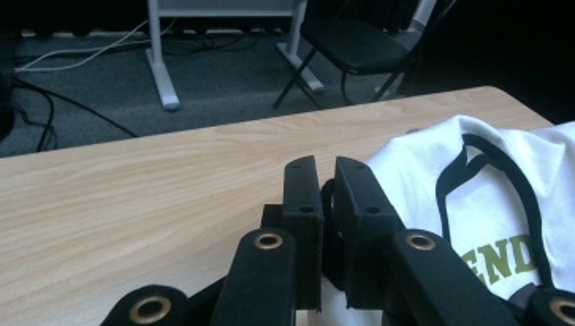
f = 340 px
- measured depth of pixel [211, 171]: 31.3cm
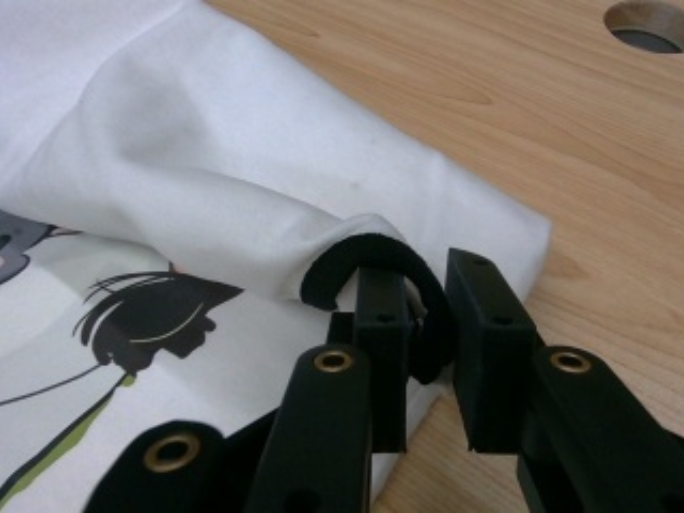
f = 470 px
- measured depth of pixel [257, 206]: 12.4cm
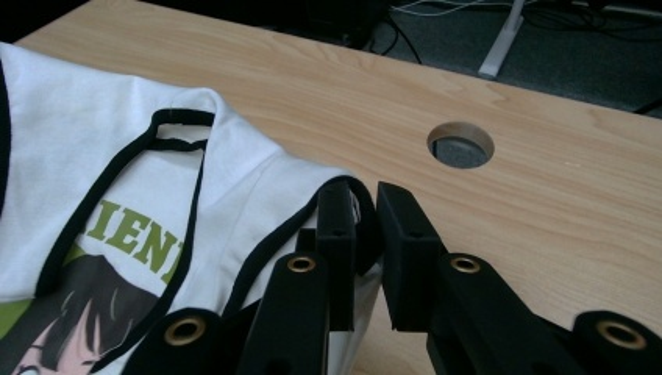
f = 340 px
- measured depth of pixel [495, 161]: 24.9cm
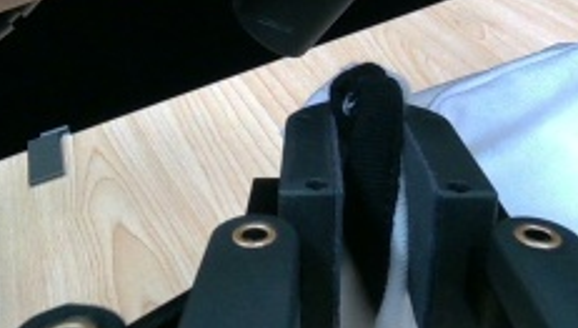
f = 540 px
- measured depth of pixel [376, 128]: 9.8cm
